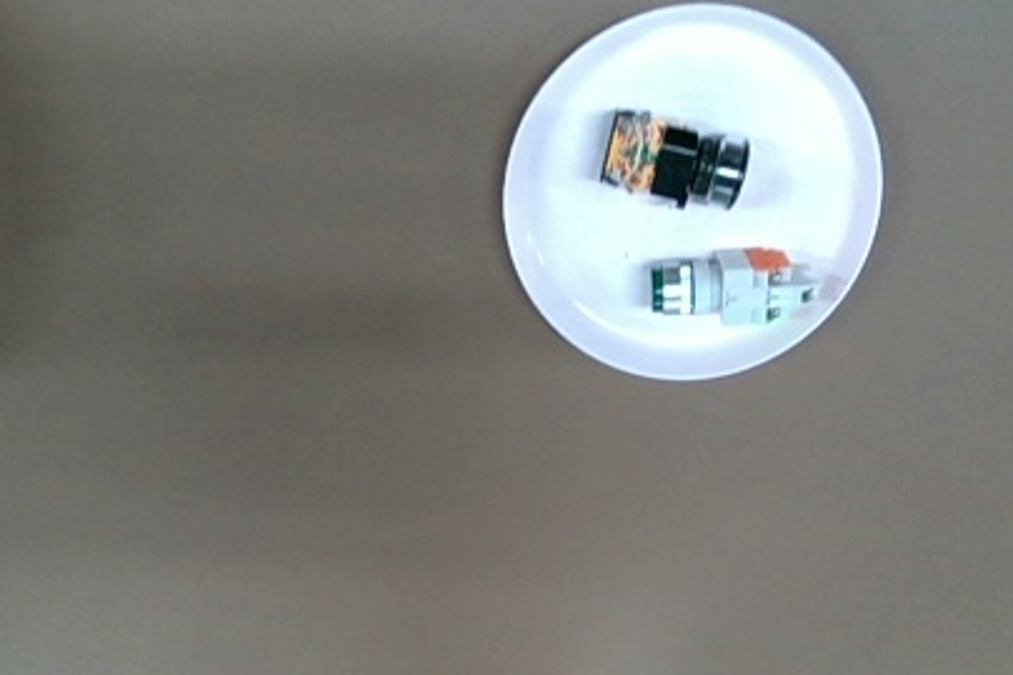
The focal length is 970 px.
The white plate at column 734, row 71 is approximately 18.4 cm in width.
